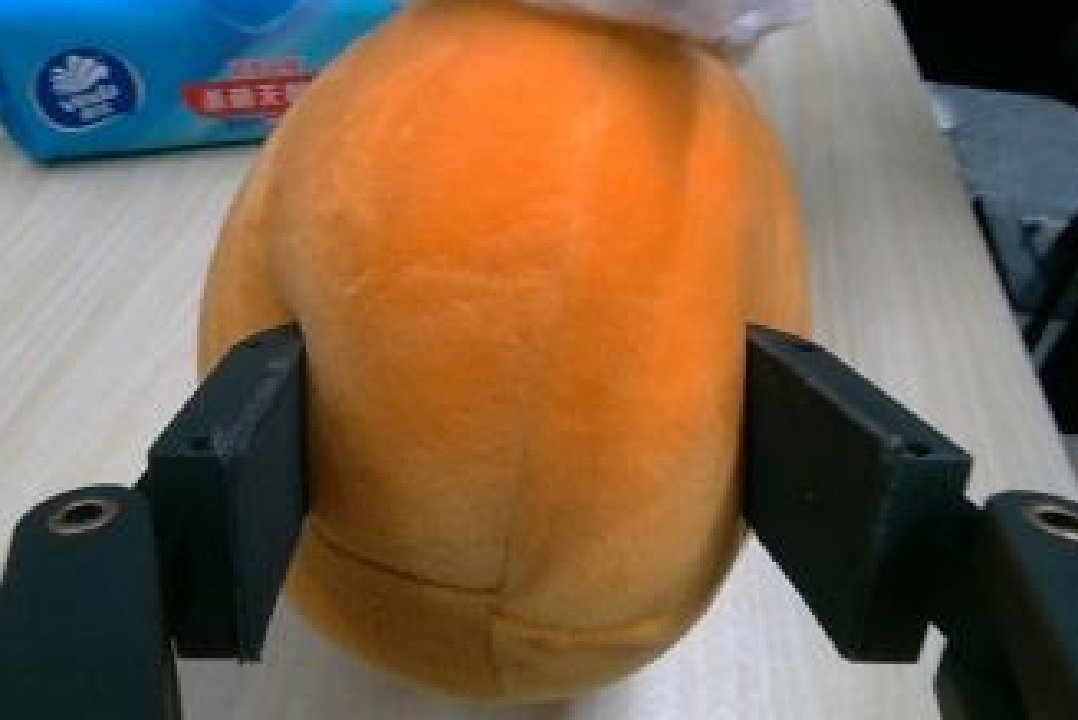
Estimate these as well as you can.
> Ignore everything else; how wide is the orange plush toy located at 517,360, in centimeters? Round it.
About 8 cm.
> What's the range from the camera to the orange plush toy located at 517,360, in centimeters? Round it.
About 8 cm.
